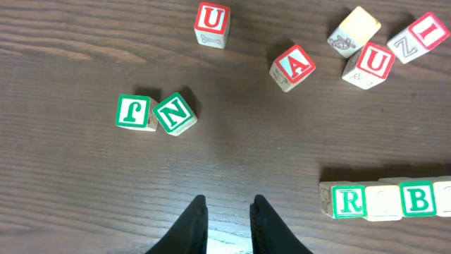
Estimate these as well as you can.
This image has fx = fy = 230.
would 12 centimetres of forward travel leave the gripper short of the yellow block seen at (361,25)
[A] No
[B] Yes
[B]
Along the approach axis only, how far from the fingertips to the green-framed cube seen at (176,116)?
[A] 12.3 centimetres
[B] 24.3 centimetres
[A]
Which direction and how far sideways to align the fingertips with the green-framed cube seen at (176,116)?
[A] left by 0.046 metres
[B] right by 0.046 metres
[A]
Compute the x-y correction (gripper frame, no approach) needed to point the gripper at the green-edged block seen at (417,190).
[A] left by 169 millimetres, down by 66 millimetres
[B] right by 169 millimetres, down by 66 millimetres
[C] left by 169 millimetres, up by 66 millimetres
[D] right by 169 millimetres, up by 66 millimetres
[B]
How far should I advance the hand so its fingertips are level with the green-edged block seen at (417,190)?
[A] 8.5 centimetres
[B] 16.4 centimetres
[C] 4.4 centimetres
[A]
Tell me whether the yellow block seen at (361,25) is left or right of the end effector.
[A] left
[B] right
[B]
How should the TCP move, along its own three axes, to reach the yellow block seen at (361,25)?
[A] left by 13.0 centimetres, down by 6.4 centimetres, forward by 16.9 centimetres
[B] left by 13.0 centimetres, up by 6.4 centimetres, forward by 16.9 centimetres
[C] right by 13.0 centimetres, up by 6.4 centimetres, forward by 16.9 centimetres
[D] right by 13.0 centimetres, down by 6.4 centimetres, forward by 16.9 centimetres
[C]
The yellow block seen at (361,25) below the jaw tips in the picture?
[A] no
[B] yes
[A]
